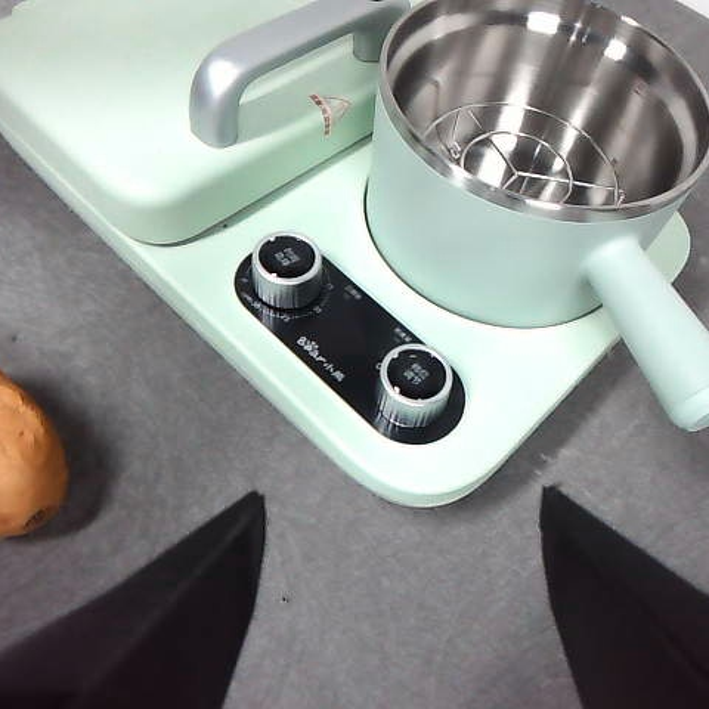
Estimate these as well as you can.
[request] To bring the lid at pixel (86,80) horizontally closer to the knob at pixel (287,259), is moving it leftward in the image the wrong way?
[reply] yes
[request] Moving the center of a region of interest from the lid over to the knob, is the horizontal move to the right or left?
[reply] right
